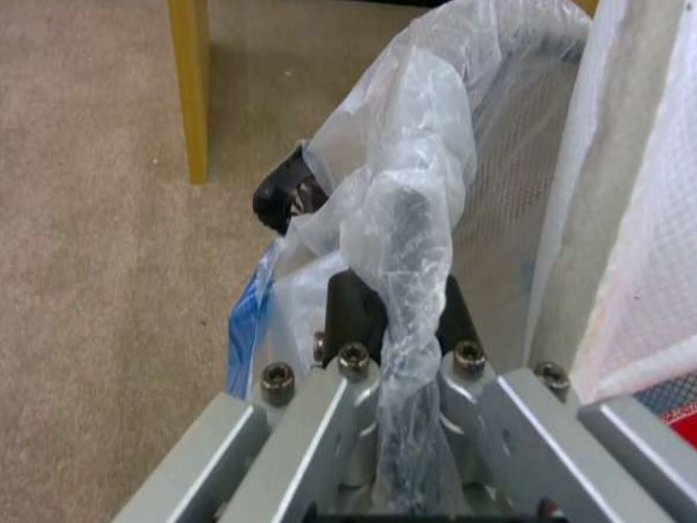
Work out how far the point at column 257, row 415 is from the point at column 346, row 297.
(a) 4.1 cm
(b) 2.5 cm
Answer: a
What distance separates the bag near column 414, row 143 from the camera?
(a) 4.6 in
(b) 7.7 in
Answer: a
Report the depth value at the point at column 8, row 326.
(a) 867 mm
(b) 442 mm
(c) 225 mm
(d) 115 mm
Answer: b
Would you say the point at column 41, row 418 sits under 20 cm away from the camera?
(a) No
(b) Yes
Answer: a
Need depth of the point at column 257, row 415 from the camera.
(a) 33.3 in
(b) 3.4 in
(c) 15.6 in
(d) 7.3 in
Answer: b
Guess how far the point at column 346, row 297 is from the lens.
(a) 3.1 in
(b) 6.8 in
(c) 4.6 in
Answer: c
